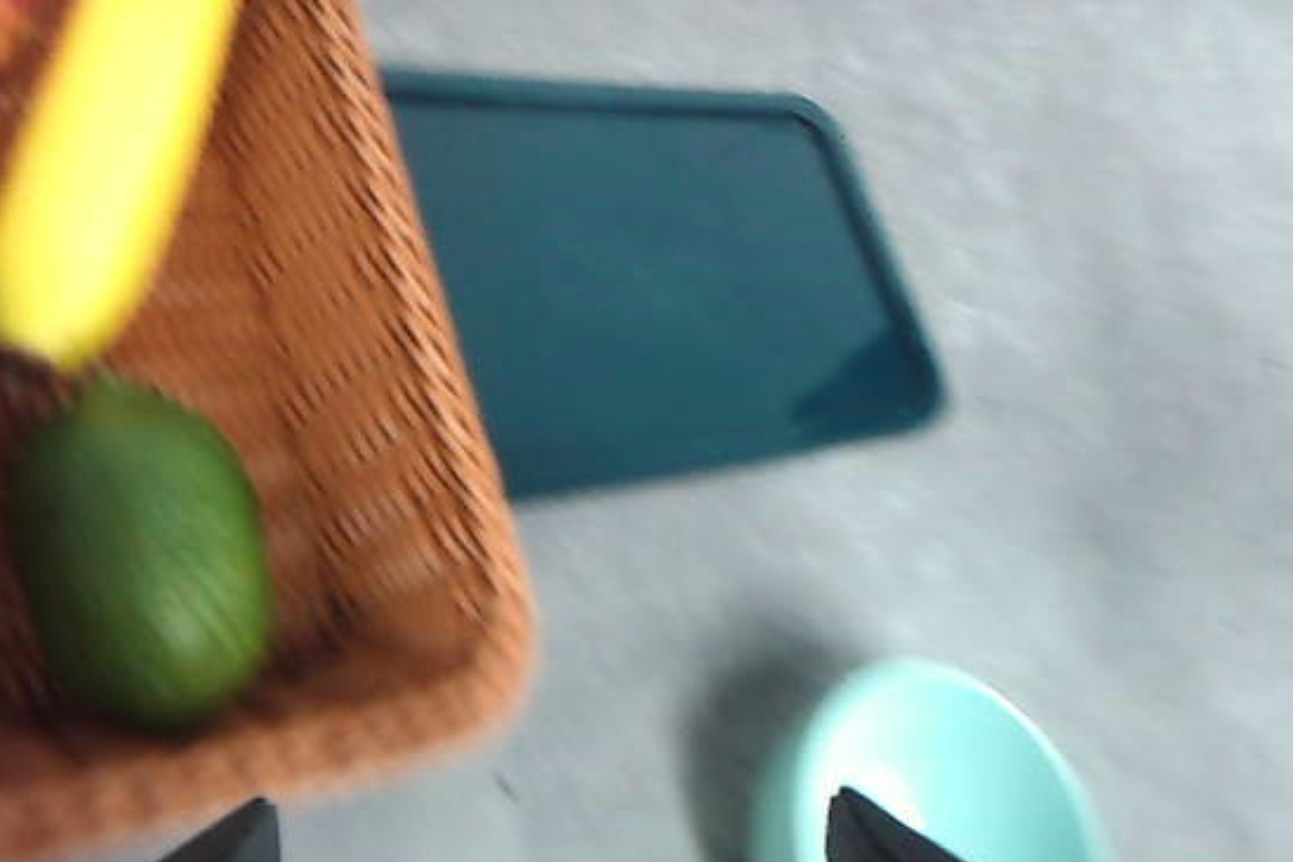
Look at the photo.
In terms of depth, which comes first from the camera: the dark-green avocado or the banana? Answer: The dark-green avocado.
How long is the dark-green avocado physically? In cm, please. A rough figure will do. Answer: Roughly 9cm.
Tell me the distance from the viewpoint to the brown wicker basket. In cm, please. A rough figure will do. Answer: Roughly 29cm.
